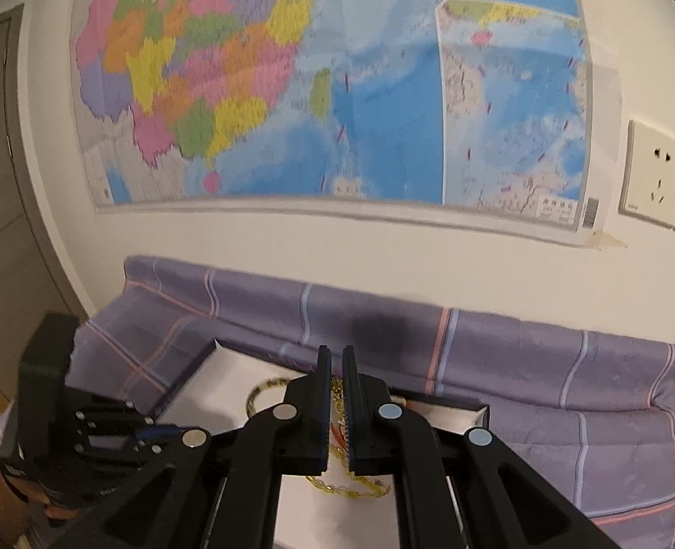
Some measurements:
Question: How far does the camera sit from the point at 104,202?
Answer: 510 mm or so.

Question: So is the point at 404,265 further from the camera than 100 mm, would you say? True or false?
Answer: True

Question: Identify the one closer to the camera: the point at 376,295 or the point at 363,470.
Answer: The closer one is the point at 363,470.

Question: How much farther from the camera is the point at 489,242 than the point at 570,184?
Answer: About 64 mm.

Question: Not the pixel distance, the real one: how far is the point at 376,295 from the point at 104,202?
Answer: I'd say 653 mm.

